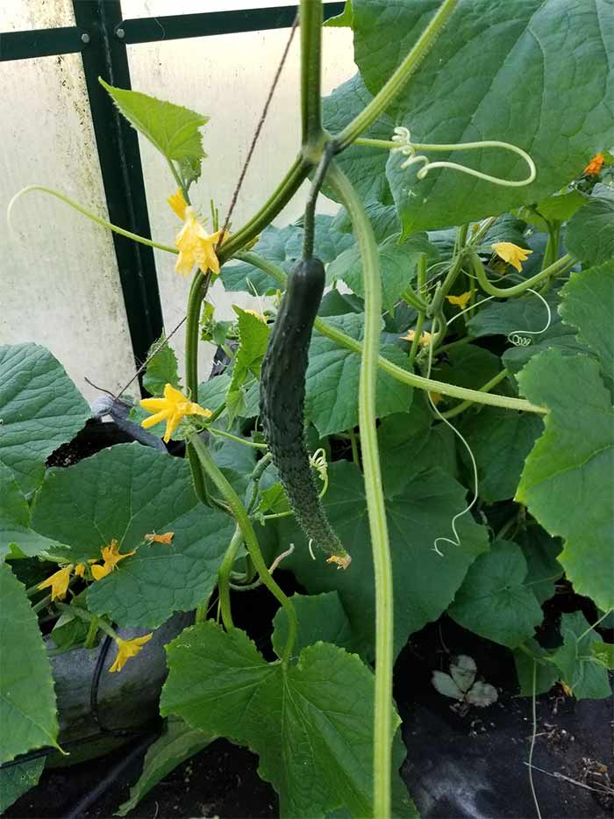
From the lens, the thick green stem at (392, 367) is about 68.3cm away.
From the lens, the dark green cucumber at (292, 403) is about 54.4cm away.
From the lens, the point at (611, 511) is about 58.5cm away.
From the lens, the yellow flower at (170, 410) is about 66.4cm away.
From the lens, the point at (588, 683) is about 95.0cm away.
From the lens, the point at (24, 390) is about 79.5cm away.
